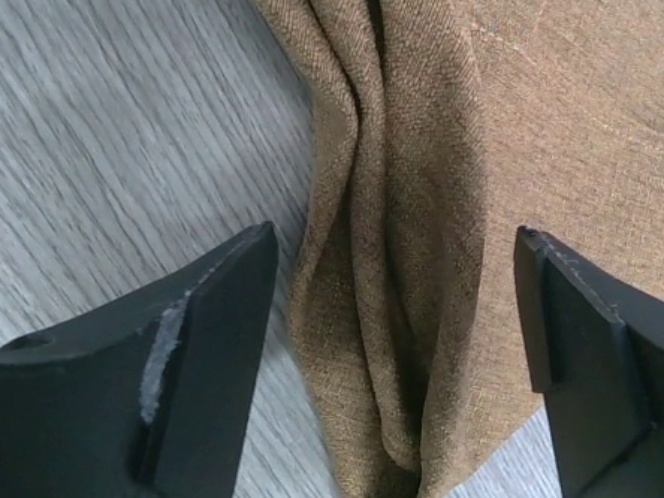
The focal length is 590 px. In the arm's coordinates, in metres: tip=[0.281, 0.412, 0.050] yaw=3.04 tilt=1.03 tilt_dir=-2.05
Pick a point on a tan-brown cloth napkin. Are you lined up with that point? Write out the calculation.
Tan-brown cloth napkin: pixel (543, 20)
Going straight down, the gripper lands at: (365, 242)
Error right in the image ≈ 0.077 m
Error up in the image ≈ 0.079 m
Image right, in the arm's axes = (cos(yaw), sin(yaw)) = (cos(3.04), sin(3.04)) = (-0.995, 0.101)
Image up, in the arm's axes = (-sin(yaw), cos(yaw)) = (-0.101, -0.995)
Move = error right × image right + error up × image up = 0.077 × (-0.995, 0.101) + 0.079 × (-0.101, -0.995) = (-0.085, -0.071) m
New position = tip + move = (0.281, 0.412) + (-0.085, -0.071) = (0.196, 0.341) m
Distance to move = √((-0.085)² + (-0.071)²) = 0.111 m
Lined up (within 0.02 m)? 0.111 ≥ 0.02, so no
